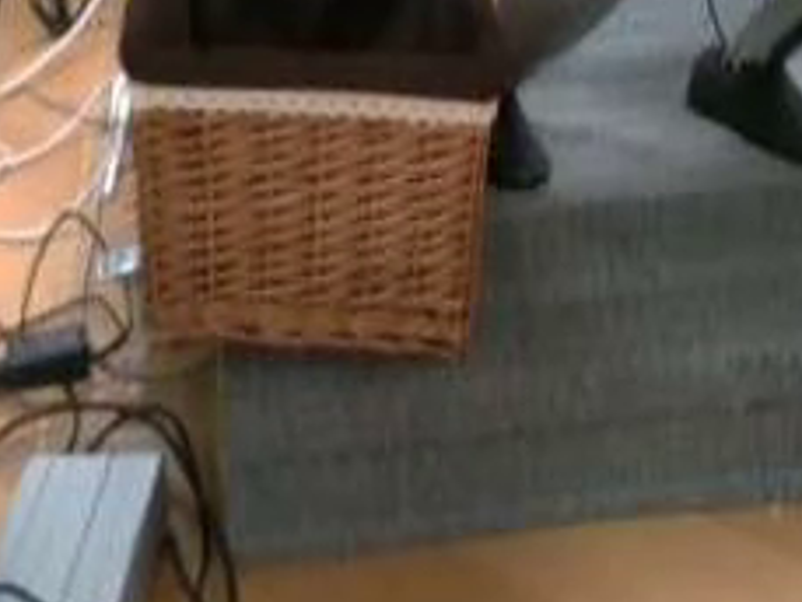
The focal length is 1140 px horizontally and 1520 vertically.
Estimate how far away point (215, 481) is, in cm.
110.3
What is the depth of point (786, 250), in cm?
109.2
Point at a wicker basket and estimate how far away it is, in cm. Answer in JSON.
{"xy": [306, 215], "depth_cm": 96.6}
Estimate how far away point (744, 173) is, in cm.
121.6
